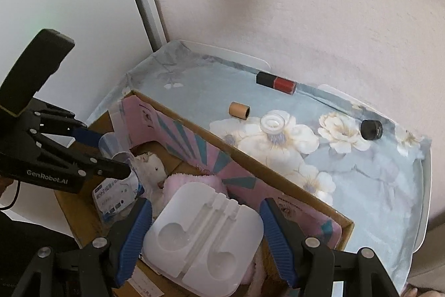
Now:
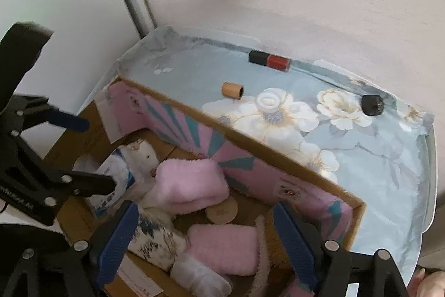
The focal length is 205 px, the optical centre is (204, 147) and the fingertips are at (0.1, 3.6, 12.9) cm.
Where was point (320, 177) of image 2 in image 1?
[314, 197]
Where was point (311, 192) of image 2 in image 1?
[305, 211]
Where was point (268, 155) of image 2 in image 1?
[268, 176]
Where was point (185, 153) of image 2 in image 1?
[191, 168]
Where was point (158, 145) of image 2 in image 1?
[166, 159]
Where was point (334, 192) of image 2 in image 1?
[326, 212]
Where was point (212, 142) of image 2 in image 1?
[218, 160]
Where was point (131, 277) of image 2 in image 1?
[135, 280]
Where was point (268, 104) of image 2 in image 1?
[271, 126]
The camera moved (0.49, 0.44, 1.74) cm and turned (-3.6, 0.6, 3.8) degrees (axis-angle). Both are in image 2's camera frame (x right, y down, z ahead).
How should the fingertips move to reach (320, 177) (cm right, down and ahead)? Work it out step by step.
Match in image 1: (314, 197)
Lens distortion: too large to triangulate
Depth ≈ 13.2 cm
Right of the camera ≈ 8.5 cm
Down from the camera ≈ 2.2 cm
From the fingertips = (right, down, depth) − fingertips = (8.5, 2.2, 13.2) − (0.1, 3.6, 12.9) = (8.4, -1.4, 0.3) cm
Is that point where the fingertips would close? no
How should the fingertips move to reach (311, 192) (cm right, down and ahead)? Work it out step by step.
Match in image 1: (305, 211)
Lens distortion: too large to triangulate
Depth ≈ 14.8 cm
Right of the camera ≈ 8.7 cm
Down from the camera ≈ 3.6 cm
From the fingertips = (right, down, depth) − fingertips = (8.7, 3.6, 14.8) − (0.1, 3.6, 12.9) = (8.6, 0.0, 1.9) cm
Is that point where the fingertips would close? no
